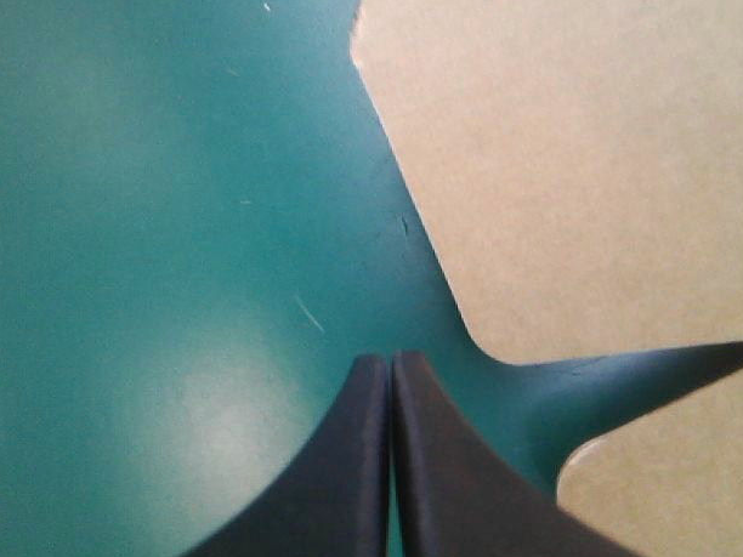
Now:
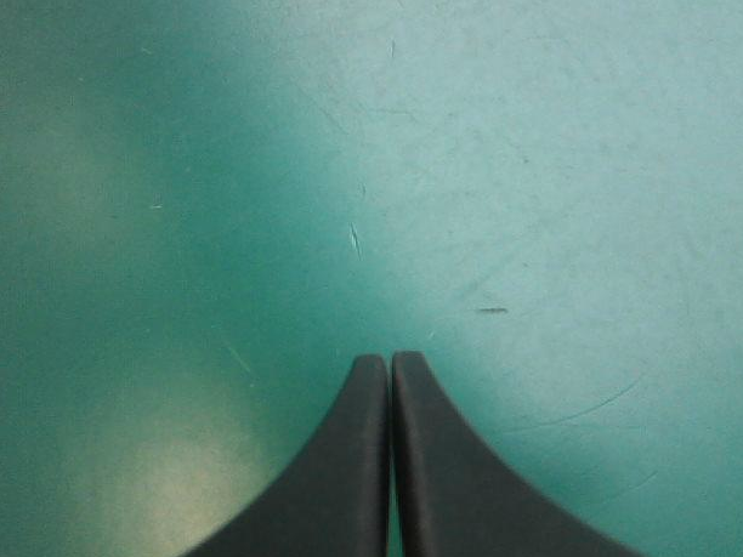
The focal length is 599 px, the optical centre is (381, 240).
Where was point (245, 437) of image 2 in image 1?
[323, 380]
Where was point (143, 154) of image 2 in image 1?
[236, 159]
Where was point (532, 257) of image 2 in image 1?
[547, 243]
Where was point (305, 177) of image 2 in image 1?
[364, 178]
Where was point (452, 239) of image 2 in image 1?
[483, 228]
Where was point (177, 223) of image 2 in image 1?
[265, 215]
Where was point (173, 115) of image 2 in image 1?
[258, 127]
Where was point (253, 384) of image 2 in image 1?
[327, 340]
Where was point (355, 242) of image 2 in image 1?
[405, 230]
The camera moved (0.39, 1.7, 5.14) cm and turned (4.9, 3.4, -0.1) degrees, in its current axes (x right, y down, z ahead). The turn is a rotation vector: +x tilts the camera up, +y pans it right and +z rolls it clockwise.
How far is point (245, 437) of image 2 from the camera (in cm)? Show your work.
Match in image 1: (323, 380)
Lens distortion: small
Corrected for the turn = (323, 380) rotated by (-4.9, -3.4, 0.1) degrees = (285, 436)
Shift in x = 285 − 245 = 40 px
Pixels from centre = 285 − 381 = -96 px
Depth = (focal length × move right − pixels from centre × move ahead) / shift = (599 × 0.39 − (-96) × 5.14) / 40 = (233.61 − (-493.44)) / 40 = 727.05 / 40 = 18.2 cm
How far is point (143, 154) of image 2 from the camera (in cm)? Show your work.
Match in image 1: (236, 159)
Lens distortion: small
Corrected for the turn = (236, 159) rotated by (-4.9, -3.4, 0.1) degrees = (199, 210)
Shift in x = 199 − 143 = 56 px
Pixels from centre = 199 − 381 = -182 px
Depth = (focal length × move right − pixels from centre × move ahead) / shift = (599 × 0.39 − (-182) × 5.14) / 56 = (233.61 − (-935.48)) / 56 = 1169.09 / 56 = 20.9 cm
